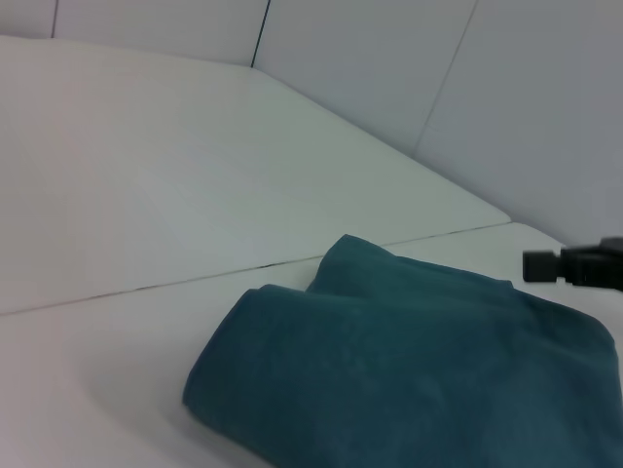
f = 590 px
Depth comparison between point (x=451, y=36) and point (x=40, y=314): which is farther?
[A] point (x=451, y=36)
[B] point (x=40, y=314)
[A]
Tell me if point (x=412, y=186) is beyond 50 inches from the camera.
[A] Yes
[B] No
[B]
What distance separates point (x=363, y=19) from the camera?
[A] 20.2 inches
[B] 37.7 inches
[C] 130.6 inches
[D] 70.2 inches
[B]
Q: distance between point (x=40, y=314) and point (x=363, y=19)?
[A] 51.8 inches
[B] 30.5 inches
[B]
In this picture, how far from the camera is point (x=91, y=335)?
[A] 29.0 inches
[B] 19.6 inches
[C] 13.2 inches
[C]
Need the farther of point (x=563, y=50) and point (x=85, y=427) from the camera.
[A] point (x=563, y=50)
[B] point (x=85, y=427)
[A]
